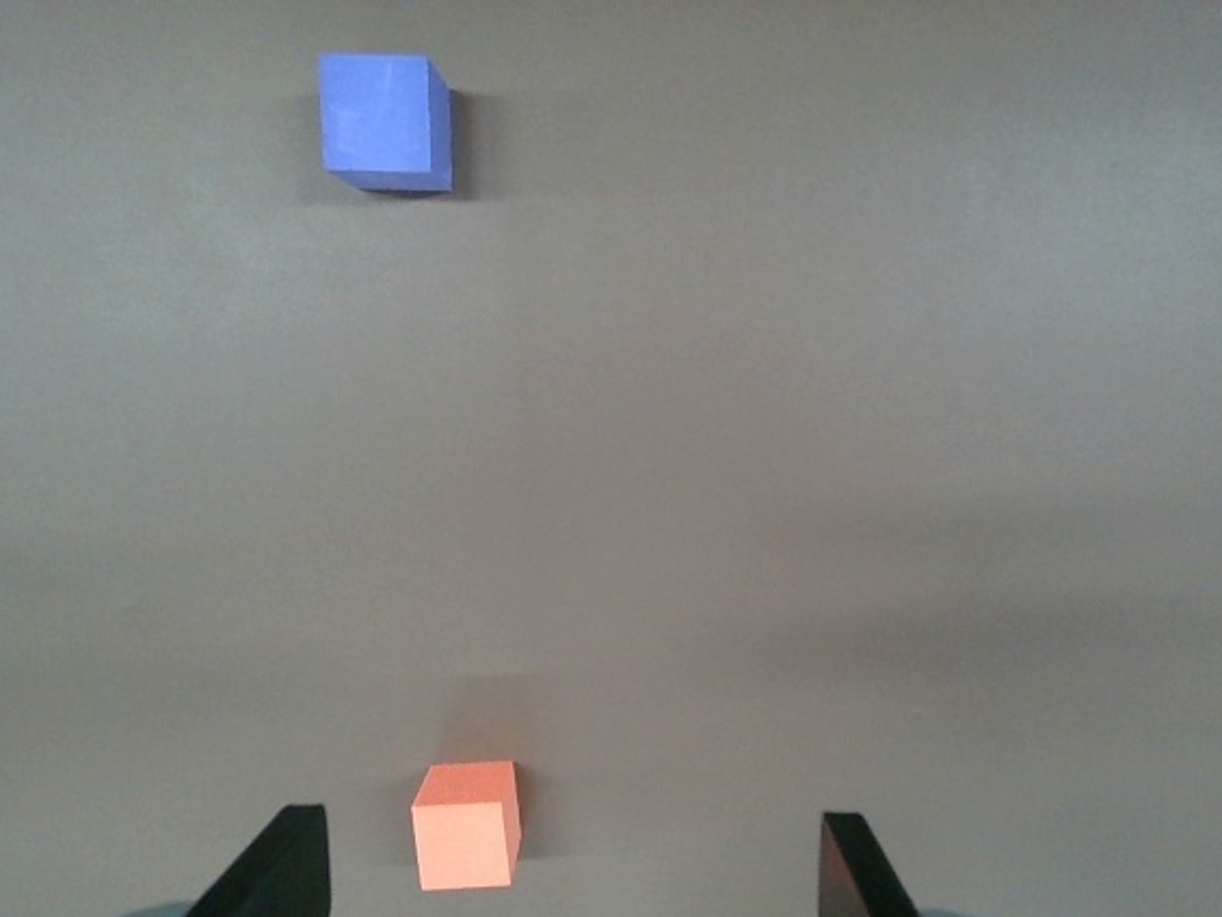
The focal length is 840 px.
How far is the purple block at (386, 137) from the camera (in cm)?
43.9
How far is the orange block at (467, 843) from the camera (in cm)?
55.3
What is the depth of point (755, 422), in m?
0.555
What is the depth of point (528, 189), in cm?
52.0
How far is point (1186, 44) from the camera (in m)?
0.511
